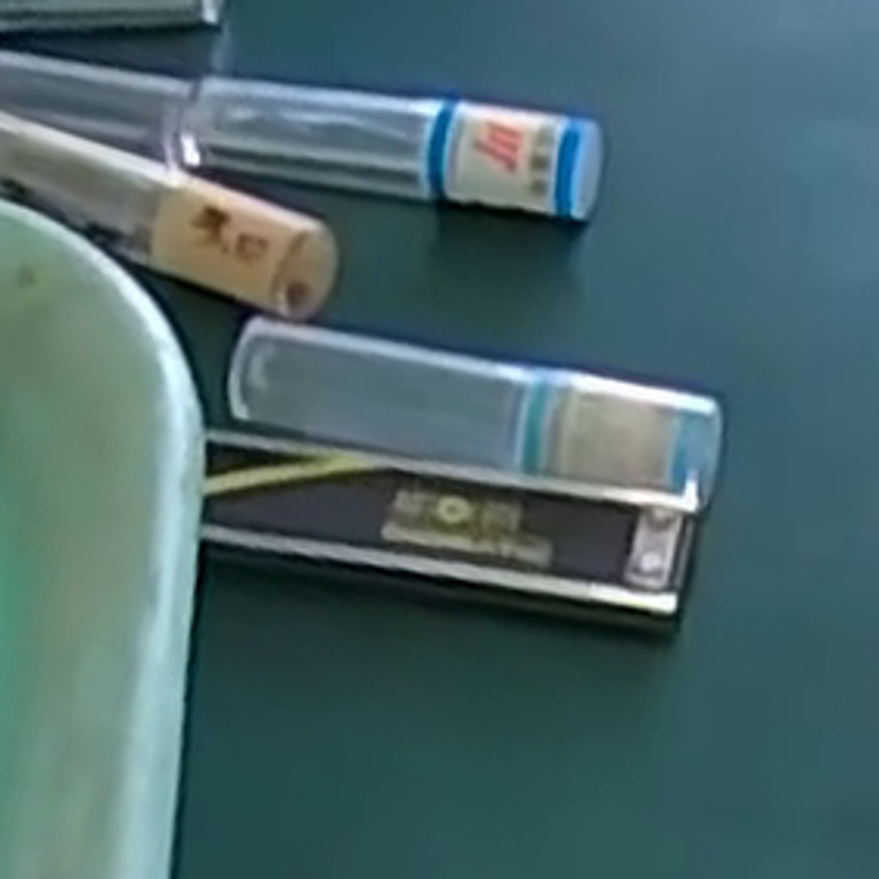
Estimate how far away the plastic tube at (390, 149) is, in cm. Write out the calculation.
Edges: (182, 117), (601, 176)
Real span ~ 5.8 cm
Span in pixels = sqrt((601 - 182)**2 + (176 - 117)**2) = 423 px
Focal length ~ 2400 px
Distance = focal length * real span / span in pixels = 2400 * 5.8 / 423 = 32.9 cm
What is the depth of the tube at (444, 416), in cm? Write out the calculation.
Edges: (226, 372), (721, 456)
Real span ~ 6.0 cm
Span in pixels = sqrt((721 - 226)**2 + (456 - 372)**2) = 502 px
Distance = focal length * real span / span in pixels = 2400 * 6.0 / 502 = 28.7 cm
